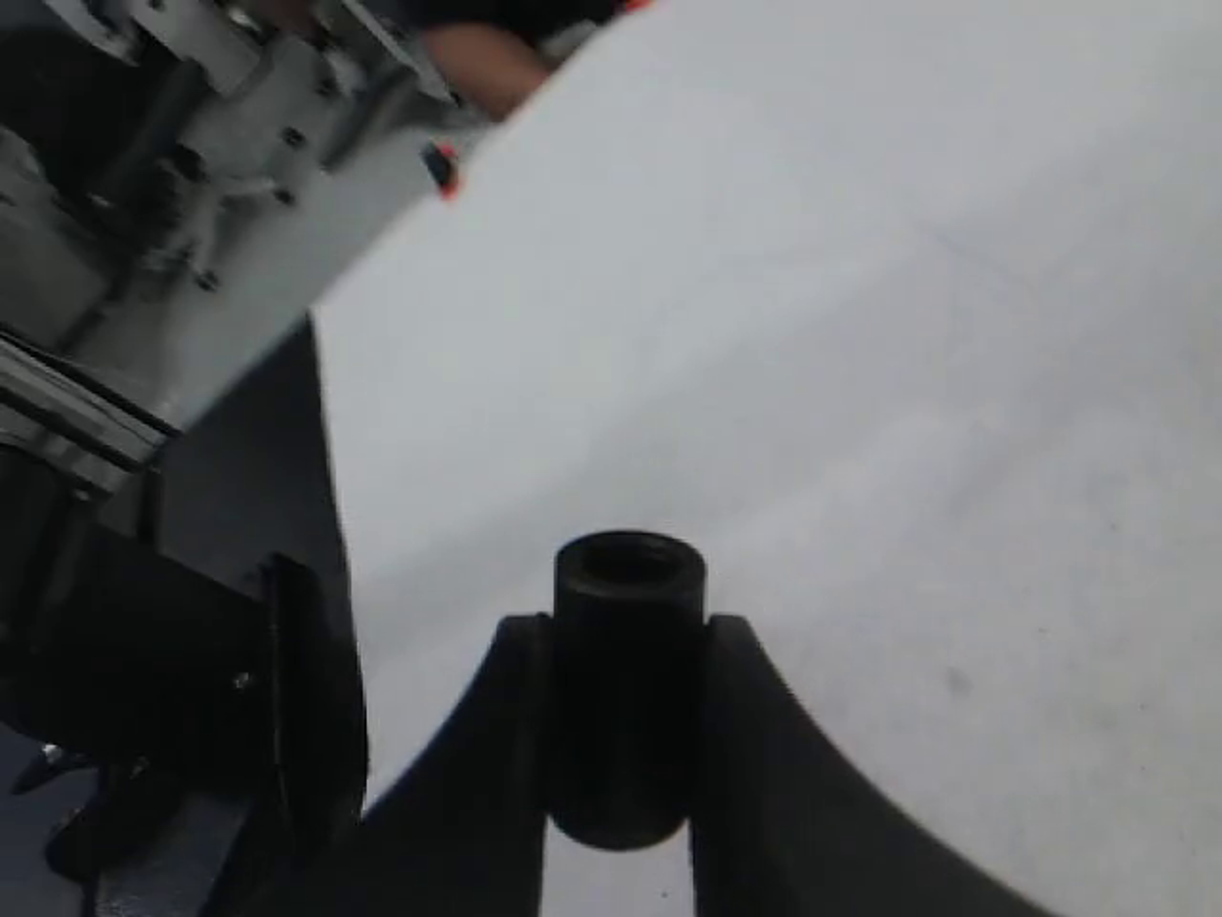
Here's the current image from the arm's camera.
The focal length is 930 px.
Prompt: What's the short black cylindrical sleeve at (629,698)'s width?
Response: 17 millimeters

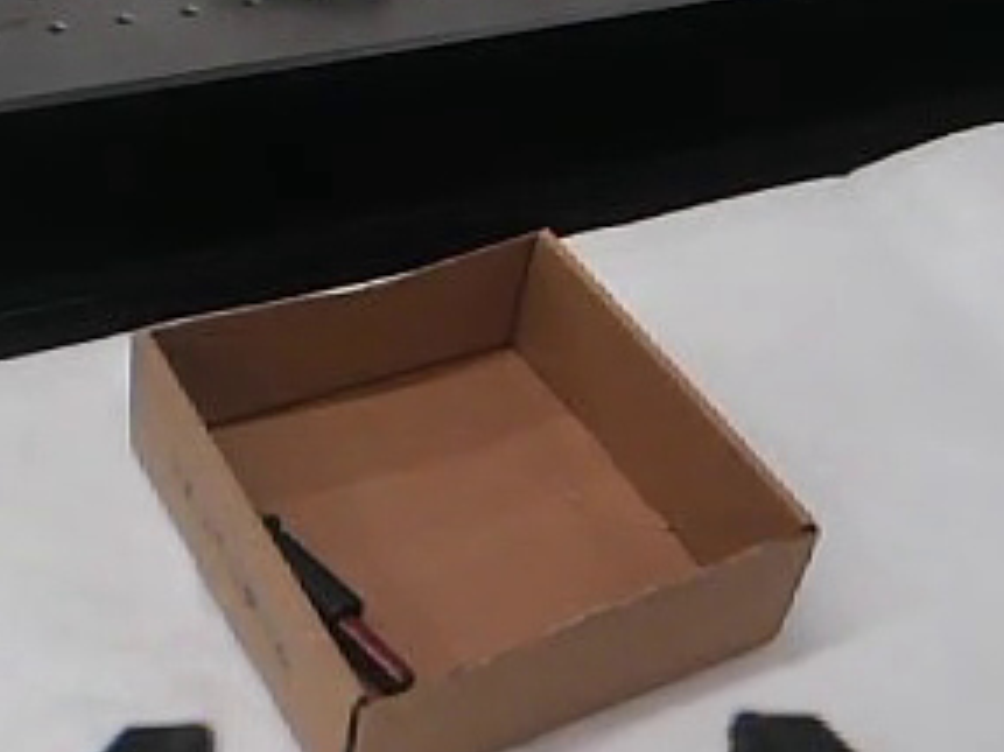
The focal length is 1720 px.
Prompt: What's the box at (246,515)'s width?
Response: 155 millimeters

